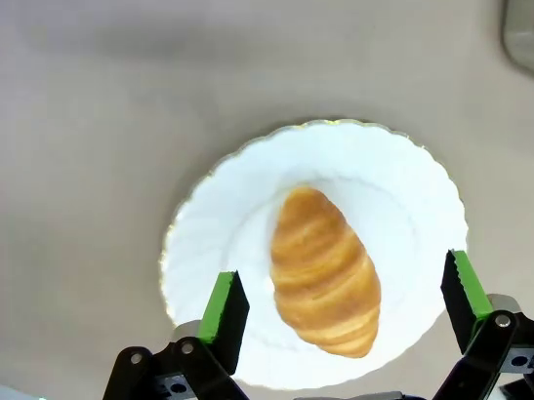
[request] How far away from the viewer does the bread at (326, 282) sit?
[reply] 204 millimetres
[request] What's the grasp width for the bread at (326, 282)?
[reply] 67 millimetres
